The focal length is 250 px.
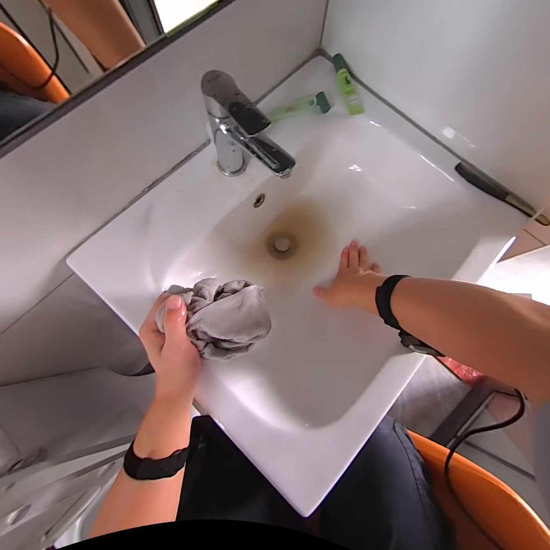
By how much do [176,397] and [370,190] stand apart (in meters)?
0.512

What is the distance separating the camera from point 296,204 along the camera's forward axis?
22.05 inches

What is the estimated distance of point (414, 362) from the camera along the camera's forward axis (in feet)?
1.207

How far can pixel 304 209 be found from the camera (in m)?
0.565

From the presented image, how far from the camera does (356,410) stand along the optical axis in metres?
0.355

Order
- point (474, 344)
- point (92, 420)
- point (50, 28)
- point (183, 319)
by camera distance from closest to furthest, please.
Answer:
point (474, 344) < point (183, 319) < point (50, 28) < point (92, 420)

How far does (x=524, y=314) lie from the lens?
0.670 feet

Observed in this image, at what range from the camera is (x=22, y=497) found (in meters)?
0.407

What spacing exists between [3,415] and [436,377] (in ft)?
4.653

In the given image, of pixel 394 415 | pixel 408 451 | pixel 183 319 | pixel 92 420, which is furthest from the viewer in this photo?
pixel 394 415

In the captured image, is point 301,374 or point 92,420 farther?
point 92,420

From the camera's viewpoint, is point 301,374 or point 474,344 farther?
point 301,374

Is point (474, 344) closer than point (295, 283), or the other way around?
point (474, 344)

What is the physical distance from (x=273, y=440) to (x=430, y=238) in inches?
17.38

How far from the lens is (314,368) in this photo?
430mm

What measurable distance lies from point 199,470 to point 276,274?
0.359 metres

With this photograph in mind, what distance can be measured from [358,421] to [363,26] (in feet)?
2.093

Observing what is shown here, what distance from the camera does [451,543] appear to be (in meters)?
0.327

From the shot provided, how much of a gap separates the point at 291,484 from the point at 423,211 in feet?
1.654

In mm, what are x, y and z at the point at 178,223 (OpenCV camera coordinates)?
(-160, -86, 418)

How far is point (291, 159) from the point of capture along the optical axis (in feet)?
1.051

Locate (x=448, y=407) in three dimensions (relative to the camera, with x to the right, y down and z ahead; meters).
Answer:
(0.759, 0.579, 1.105)

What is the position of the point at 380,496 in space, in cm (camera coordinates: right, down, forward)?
(14.5, 30.3, 34.6)
